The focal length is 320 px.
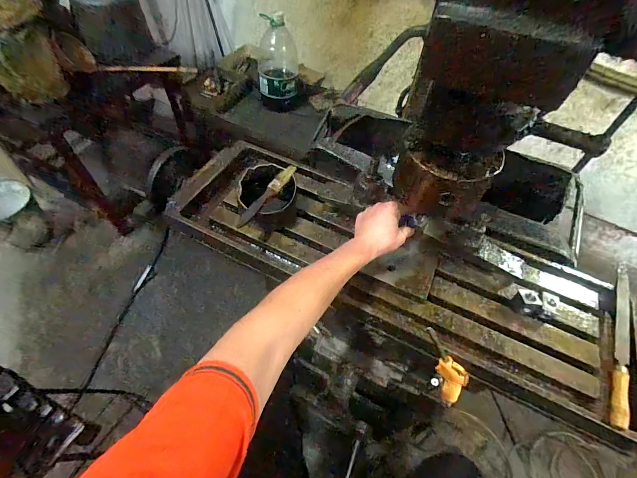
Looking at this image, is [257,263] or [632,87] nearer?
[257,263]

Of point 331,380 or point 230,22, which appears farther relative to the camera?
point 230,22

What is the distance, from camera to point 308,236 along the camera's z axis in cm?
59.1

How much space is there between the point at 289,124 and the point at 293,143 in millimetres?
92

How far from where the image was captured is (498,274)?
1.689 ft

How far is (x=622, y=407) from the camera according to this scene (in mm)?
415

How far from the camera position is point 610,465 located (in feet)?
3.93

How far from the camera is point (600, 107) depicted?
1.23 metres

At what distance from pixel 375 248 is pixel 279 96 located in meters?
1.24

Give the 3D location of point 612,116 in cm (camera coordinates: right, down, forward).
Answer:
(110.2, -46.1, 119.9)

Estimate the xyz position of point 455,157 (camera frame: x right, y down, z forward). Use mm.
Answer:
(167, -100, 389)

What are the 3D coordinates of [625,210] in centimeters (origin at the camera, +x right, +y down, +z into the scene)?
(141.0, -13.0, 146.6)

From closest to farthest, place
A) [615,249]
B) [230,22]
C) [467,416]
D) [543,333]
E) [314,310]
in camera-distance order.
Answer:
1. [314,310]
2. [543,333]
3. [467,416]
4. [615,249]
5. [230,22]

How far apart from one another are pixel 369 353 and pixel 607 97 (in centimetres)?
137.1

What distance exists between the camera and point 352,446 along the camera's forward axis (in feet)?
1.90

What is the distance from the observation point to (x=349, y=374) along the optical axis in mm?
612

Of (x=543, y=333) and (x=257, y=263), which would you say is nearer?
(x=543, y=333)

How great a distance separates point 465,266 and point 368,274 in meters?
0.16

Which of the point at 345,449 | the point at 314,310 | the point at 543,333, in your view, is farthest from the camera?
the point at 345,449

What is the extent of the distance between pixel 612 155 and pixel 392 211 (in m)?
1.41

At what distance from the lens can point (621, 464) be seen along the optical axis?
1183 millimetres

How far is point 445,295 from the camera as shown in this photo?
507 mm

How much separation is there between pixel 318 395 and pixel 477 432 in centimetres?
79.5
